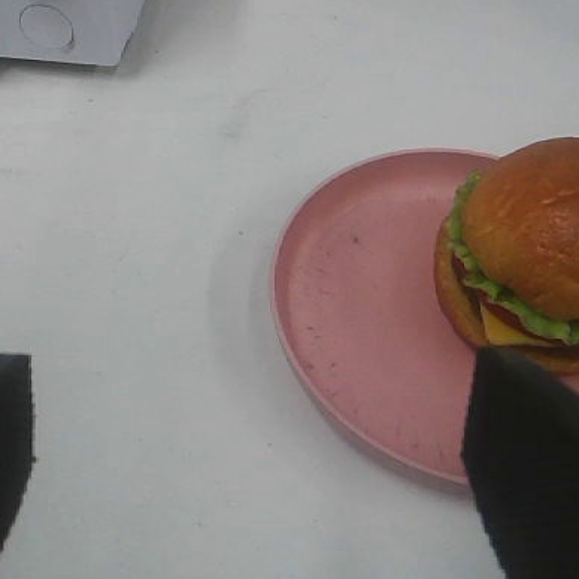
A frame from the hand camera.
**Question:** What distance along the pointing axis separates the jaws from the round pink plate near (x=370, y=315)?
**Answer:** approximately 10.2 inches

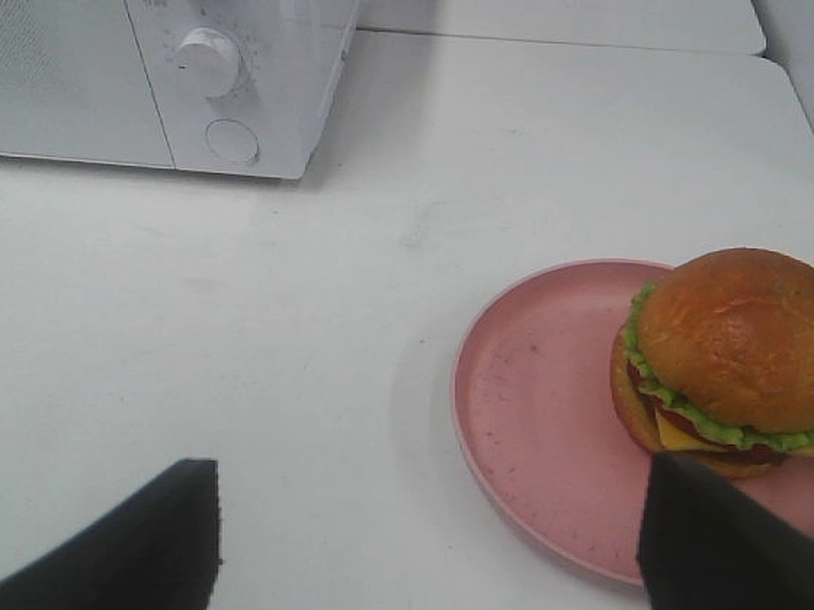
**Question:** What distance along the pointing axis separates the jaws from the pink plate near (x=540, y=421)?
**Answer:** approximately 10.2 inches

